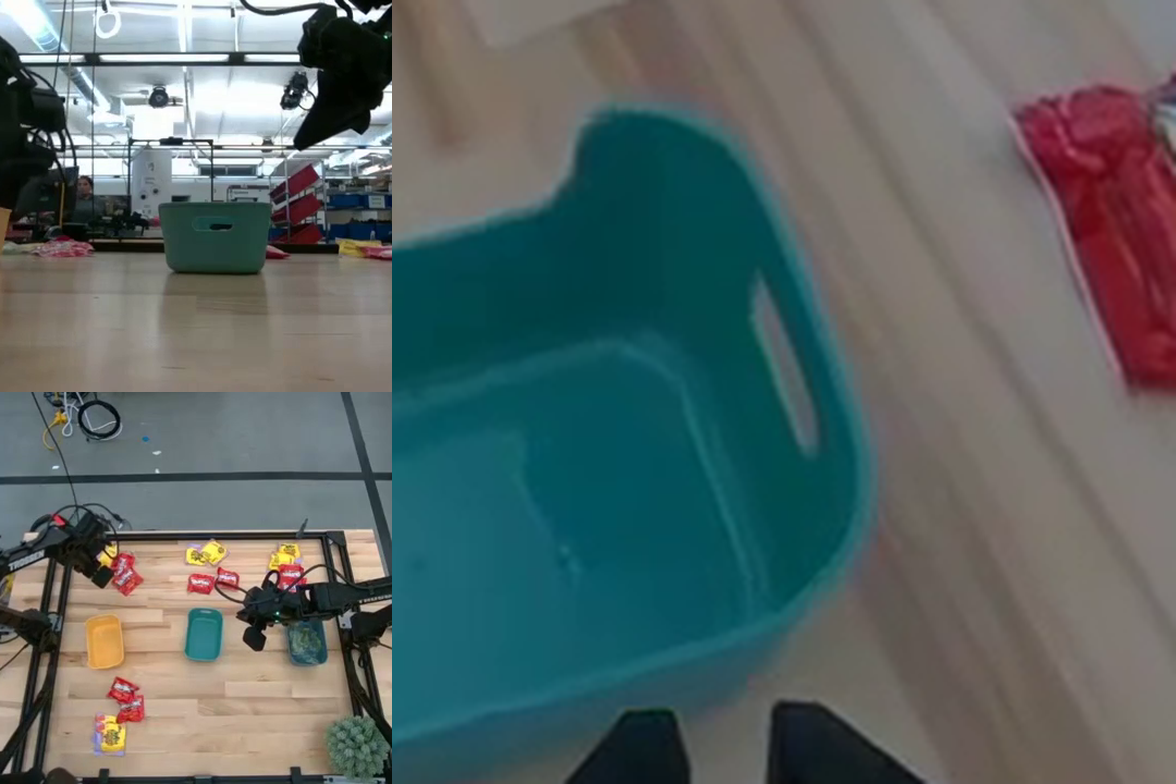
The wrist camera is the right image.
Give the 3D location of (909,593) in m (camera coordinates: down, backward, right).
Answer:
(0.039, -0.261, 0.023)

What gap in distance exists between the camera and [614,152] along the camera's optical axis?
24.5 centimetres

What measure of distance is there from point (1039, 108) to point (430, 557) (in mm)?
166

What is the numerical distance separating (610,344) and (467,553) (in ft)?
0.176

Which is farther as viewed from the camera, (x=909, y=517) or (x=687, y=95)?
(x=687, y=95)

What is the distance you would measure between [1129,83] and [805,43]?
7.3 cm

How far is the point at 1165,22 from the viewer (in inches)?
13.20

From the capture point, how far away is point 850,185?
1.014ft

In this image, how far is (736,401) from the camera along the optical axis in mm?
260

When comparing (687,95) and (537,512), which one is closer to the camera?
(537,512)

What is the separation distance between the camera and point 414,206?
0.302 meters

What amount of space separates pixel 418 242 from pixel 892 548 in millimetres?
109

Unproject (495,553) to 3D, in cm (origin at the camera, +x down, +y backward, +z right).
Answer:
(3.2, -25.7, -5.7)

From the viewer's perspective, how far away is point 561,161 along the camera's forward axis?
310 mm

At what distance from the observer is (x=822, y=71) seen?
32.5 cm

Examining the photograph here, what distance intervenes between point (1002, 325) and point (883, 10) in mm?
90

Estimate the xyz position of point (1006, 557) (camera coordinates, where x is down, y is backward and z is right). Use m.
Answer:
(0.032, -0.265, 0.042)

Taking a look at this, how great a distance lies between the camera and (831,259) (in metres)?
0.299

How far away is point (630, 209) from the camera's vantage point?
0.834 ft

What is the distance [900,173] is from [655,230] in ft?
0.248
